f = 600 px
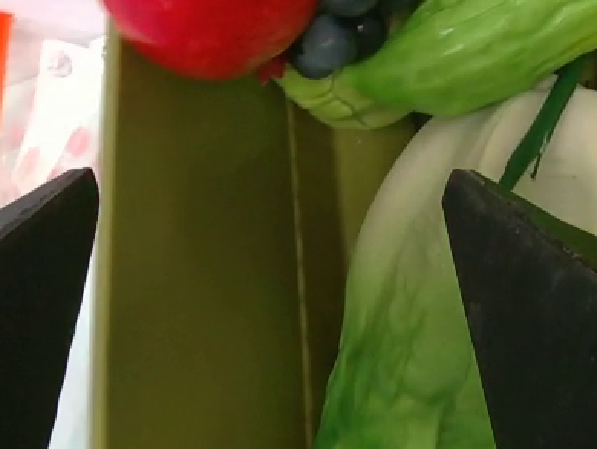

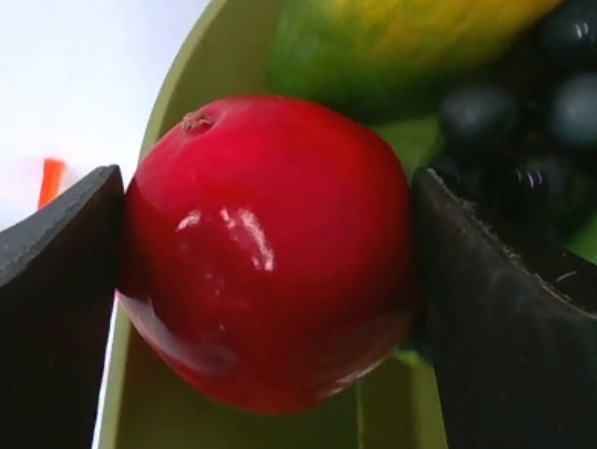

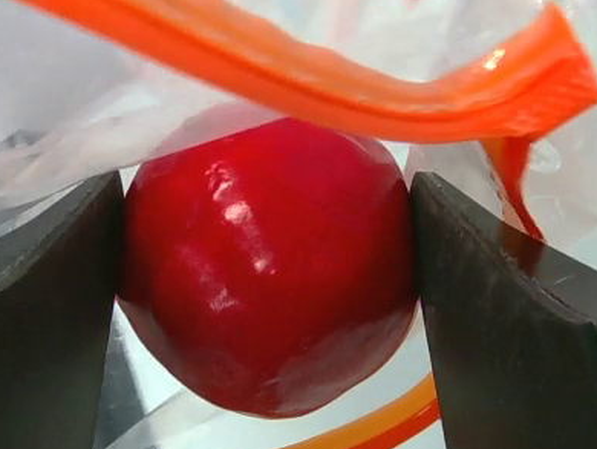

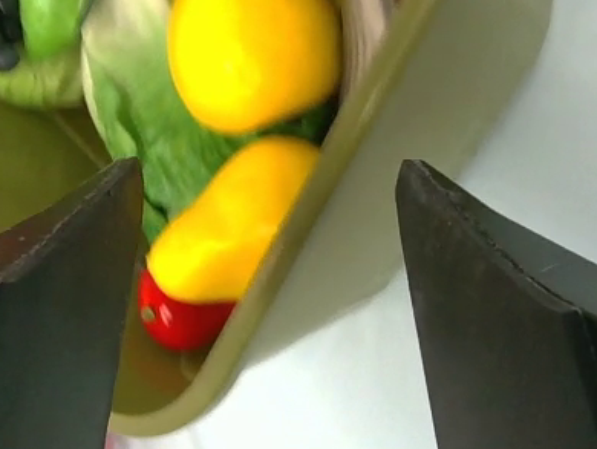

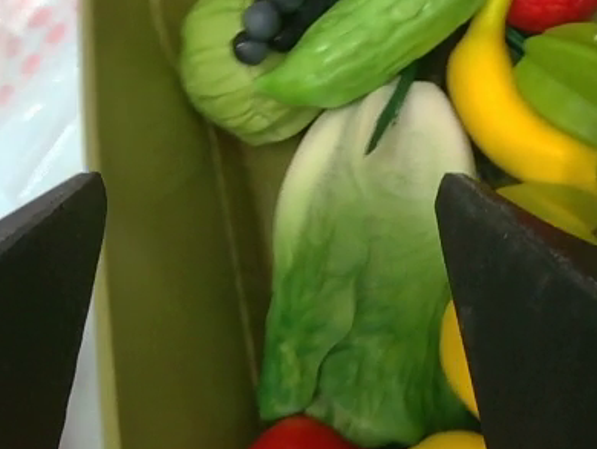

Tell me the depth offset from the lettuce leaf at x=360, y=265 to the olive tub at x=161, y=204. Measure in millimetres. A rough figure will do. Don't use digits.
forty-two millimetres
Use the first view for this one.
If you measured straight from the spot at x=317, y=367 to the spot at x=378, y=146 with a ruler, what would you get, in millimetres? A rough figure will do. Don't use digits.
one hundred millimetres
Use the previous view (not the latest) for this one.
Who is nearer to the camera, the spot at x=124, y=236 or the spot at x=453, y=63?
the spot at x=124, y=236
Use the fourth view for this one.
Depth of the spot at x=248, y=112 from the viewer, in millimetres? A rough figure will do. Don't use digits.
two hundred seventy millimetres
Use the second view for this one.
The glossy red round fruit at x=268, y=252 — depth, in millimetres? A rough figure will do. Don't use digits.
one hundred eight millimetres
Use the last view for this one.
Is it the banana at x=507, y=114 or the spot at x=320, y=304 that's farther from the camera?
the banana at x=507, y=114
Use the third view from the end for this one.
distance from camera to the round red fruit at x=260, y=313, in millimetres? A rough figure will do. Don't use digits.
one hundred eleven millimetres
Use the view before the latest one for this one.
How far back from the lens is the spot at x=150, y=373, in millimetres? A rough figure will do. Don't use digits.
two hundred seventy-five millimetres
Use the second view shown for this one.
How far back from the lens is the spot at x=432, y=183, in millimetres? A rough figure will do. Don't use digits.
one hundred twenty-two millimetres
